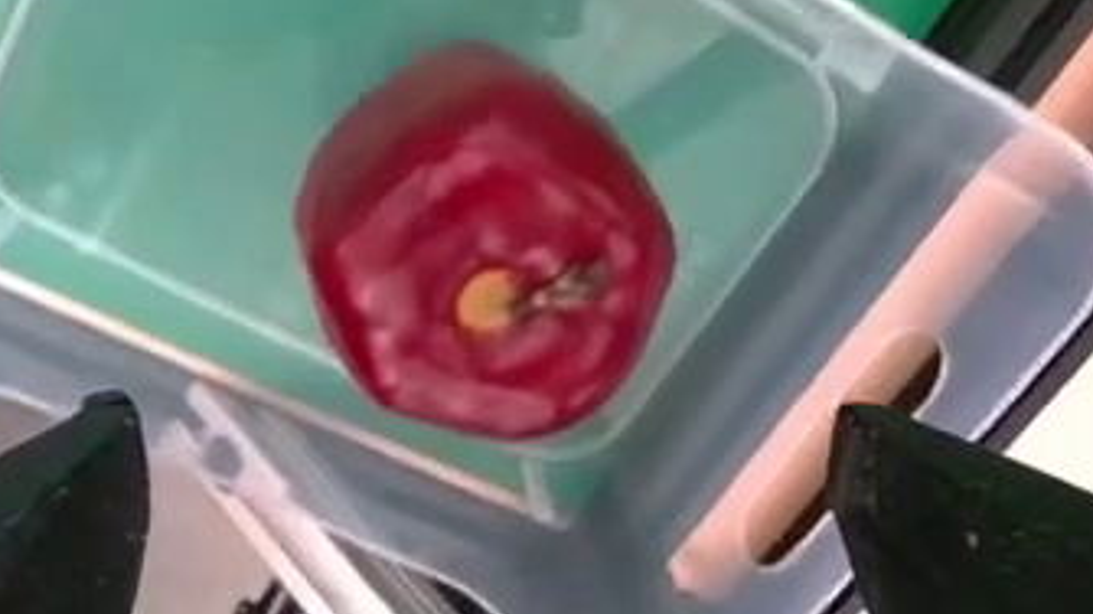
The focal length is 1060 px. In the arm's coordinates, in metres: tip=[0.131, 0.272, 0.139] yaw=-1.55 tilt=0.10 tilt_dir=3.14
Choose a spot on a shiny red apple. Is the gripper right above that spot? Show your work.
Shiny red apple: pixel (481, 285)
Going straight down, the gripper lands at: (469, 192)
Offset right in the picture ≈ 0.002 m
Offset up in the picture ≈ -0.015 m
Picture right, in the arm's axes = (cos(yaw), sin(yaw)) = (cos(-1.55), sin(-1.55)) = (0.021, -1.000)
Picture up, in the arm's axes = (-sin(yaw), cos(yaw)) = (1.000, 0.021)
Move = offset right × picture right + offset up × picture up = 0.002 × (0.021, -1.000) + (-0.015) × (1.000, 0.021) = (-0.015, -0.002) m
Target = tip + move = (0.131, 0.272) + (-0.015, -0.002) = (0.116, 0.270) m
Length of the move = √((-0.015)² + (-0.002)²) = 0.015 m
Lined up (within 0.02 m)? 0.015 < 0.02, so yes
